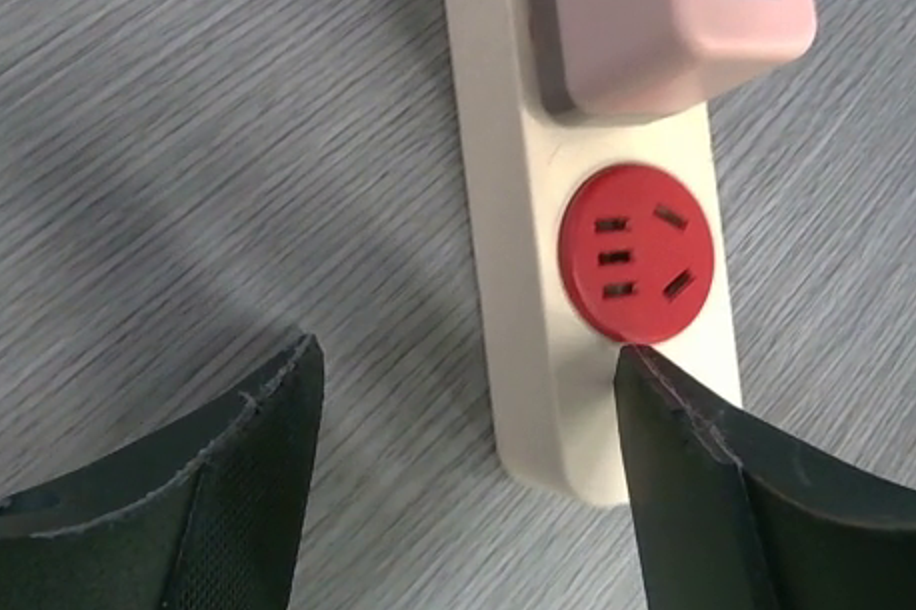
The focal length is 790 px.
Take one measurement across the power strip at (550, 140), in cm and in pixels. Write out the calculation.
Actual size ≈ 5.1 cm
Endpoints: (464, 150), (706, 122)
Apparent size = √((706 - 464)² + (150 - 122)²) = 244 px
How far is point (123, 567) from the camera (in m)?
0.06
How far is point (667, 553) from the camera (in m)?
0.11
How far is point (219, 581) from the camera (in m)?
0.09
